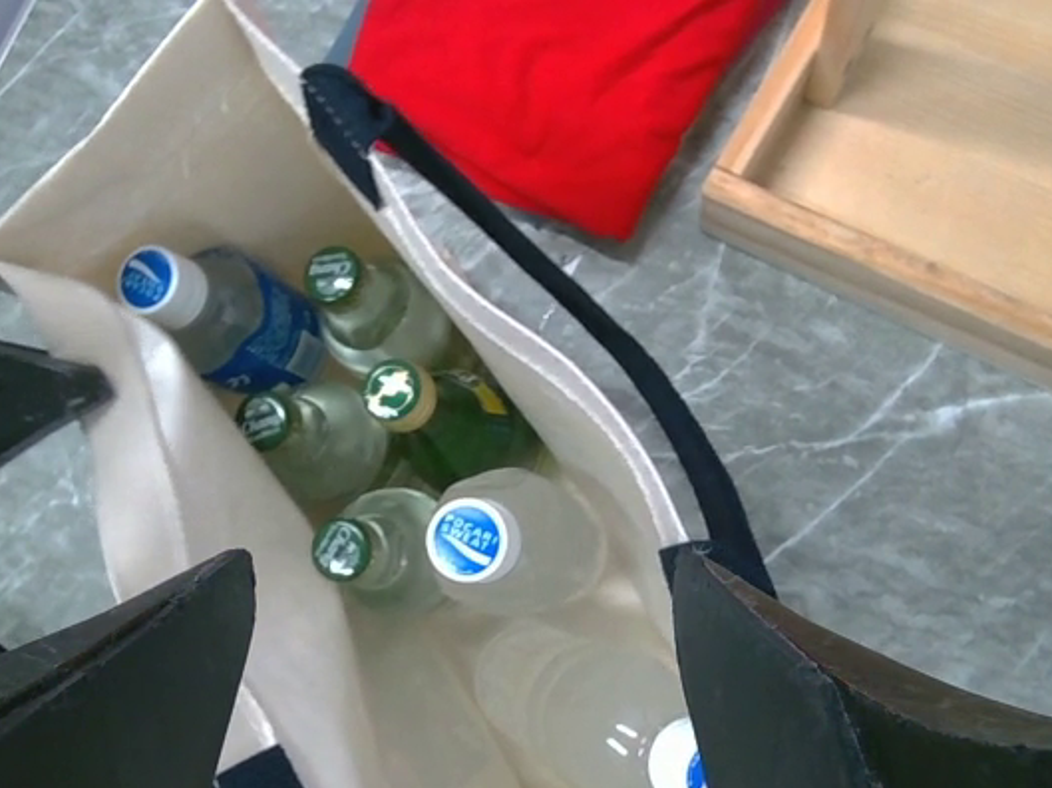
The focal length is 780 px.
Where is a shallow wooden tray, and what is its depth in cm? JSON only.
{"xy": [915, 168], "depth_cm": 44.6}
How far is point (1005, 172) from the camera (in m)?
0.435
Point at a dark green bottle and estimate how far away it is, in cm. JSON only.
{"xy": [460, 428], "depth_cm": 36.1}
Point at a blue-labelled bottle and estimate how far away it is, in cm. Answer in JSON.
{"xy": [239, 323], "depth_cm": 34.9}
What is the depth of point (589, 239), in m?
0.494
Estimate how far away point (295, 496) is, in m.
0.367
